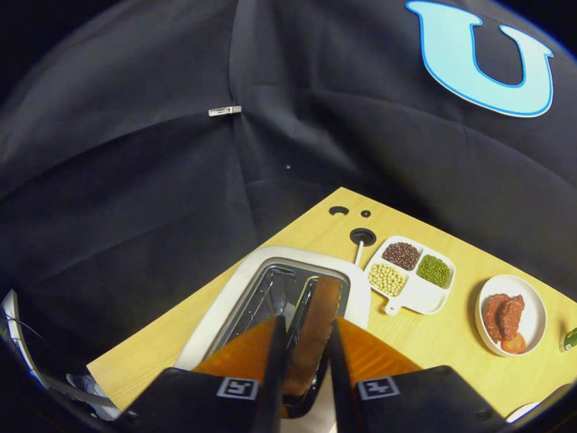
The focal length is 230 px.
The estimated depth of the white divided dish near column 418, row 302 from the camera is 12 inches.
A string stretched from the white toaster near column 238, row 293 to the surface at column 302, row 175 would measure 24 inches.
As far as I can tell, the wooden table near column 446, row 351 is 9 inches from the camera.
From the lens, the white toaster near column 238, row 293 is about 7 inches away.
Measured in 3D, the distance from the wooden table near column 446, row 351 to the surface at column 414, row 239 is 11 inches.
